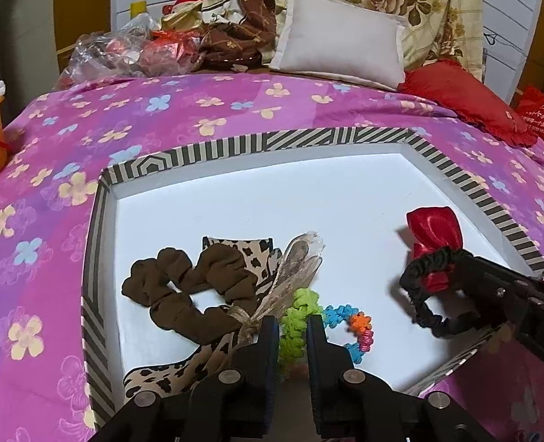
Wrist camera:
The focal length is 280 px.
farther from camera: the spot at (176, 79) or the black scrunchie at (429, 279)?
the spot at (176, 79)
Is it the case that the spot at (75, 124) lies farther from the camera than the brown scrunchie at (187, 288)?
yes
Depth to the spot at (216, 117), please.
14.1 in
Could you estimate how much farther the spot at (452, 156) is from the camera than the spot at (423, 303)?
7.9 in
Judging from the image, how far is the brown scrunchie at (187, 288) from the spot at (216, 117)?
11.2 in
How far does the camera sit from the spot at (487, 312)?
4.9 in
